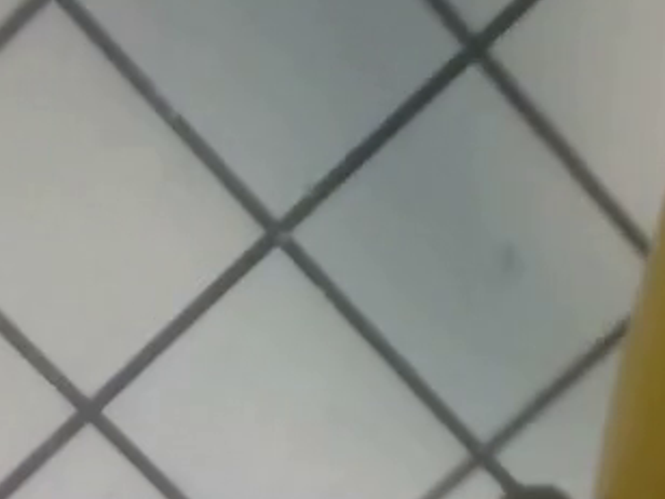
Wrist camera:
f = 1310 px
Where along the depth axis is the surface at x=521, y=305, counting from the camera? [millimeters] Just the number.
249
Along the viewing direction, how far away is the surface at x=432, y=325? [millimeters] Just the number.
248
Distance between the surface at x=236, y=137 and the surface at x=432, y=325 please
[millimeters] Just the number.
51
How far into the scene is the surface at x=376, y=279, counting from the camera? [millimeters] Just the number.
247
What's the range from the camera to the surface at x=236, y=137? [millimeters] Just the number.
242
